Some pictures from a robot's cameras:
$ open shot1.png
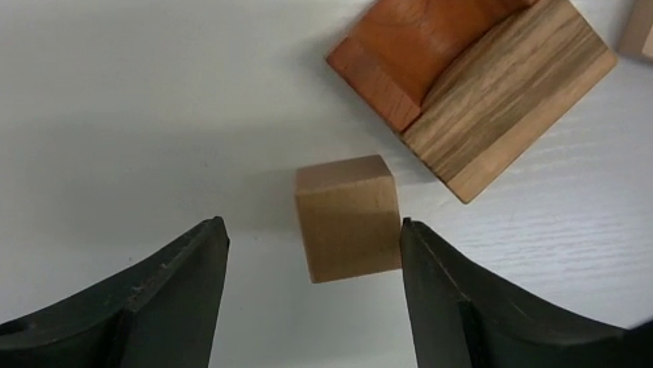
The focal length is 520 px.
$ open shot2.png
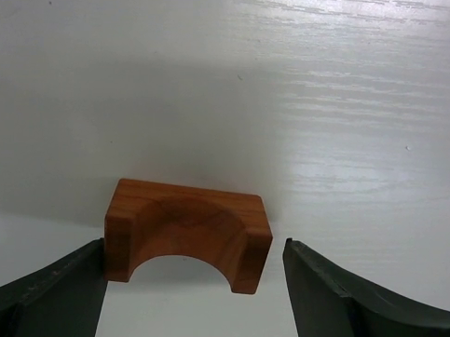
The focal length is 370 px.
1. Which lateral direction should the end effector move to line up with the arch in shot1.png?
Right.
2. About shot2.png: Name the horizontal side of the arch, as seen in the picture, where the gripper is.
Right.
